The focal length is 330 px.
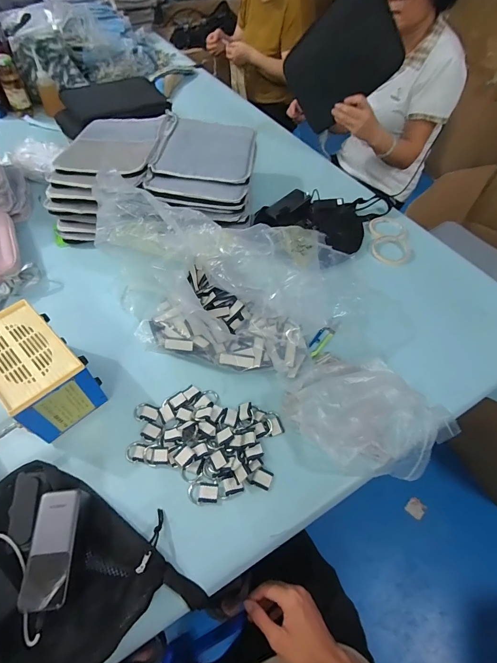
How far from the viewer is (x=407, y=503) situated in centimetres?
112.3

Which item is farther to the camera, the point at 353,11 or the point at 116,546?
the point at 353,11

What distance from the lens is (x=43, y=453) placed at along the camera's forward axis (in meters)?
0.499

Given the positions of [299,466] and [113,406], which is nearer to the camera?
[299,466]

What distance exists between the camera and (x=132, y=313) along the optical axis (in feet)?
2.189

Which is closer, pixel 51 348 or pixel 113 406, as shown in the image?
pixel 51 348

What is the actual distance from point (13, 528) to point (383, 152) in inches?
49.59

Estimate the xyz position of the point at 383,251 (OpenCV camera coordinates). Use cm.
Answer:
(32.5, -18.8, 81.4)

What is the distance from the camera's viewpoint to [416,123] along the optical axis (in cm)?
110.0

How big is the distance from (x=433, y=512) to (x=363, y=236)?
1.000 metres

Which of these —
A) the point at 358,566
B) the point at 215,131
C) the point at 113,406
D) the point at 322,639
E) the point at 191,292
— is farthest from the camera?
the point at 358,566

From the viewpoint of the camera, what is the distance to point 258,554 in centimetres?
44.1

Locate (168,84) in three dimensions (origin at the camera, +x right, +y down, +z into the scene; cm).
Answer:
(-31.3, -94.2, 131.8)

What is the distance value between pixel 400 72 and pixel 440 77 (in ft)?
0.442

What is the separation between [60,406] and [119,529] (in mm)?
195

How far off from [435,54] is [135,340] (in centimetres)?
120.1

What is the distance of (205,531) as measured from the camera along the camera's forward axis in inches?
17.62

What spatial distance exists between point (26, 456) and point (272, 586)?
0.427 meters

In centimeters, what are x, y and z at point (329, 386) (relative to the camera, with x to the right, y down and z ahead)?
(12.0, 8.6, 48.8)

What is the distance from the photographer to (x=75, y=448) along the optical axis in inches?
19.98

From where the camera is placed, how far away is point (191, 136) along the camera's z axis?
827 millimetres

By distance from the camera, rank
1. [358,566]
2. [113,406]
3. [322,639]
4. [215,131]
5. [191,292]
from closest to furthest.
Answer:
[322,639], [113,406], [191,292], [215,131], [358,566]

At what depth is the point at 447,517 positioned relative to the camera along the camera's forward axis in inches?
45.38
